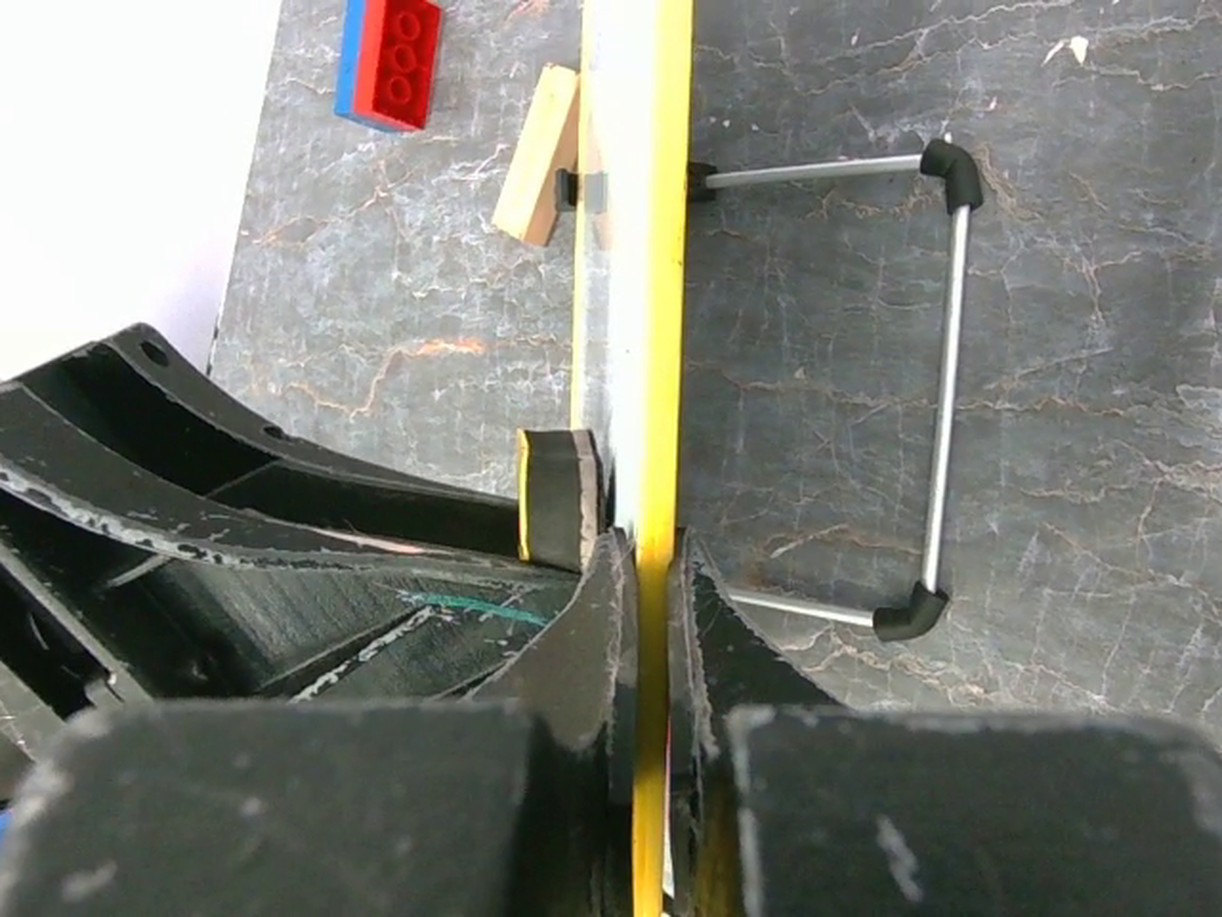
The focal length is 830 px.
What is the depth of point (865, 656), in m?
0.278
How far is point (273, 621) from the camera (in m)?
0.165
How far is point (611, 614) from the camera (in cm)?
10.5
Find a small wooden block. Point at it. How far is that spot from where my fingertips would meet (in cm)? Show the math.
Where the fingertips would meet: pixel (657, 554), depth ≈ 15.0 cm
Small wooden block: pixel (548, 138), depth ≈ 35.6 cm
Ahead = object depth − fingertip depth = 35.6 − 15.0 = 20.6 cm
Right of the fingertips ≈ -4.9 cm
Down from the fingertips ≈ -15.6 cm
Distance = √(ahead² + right² + down²) = √(20.6² + (-4.9)² + (-15.6)²) = 26.3 cm
